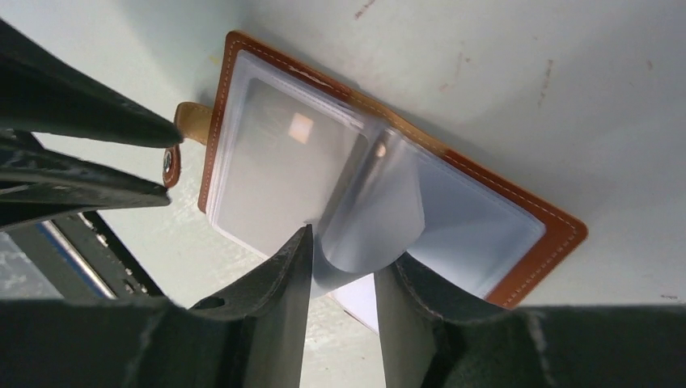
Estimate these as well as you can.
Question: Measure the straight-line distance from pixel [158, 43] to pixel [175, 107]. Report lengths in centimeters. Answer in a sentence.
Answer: The distance is about 3.0 cm.

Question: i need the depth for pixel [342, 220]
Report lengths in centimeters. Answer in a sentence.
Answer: It's 15.4 cm away.

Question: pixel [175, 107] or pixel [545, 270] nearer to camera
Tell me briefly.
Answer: Looks like pixel [545, 270].

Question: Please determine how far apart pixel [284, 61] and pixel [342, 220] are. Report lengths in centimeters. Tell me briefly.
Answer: About 7.1 cm, straight-line.

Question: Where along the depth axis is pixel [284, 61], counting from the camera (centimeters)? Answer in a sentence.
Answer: I'd say 14.1 cm.

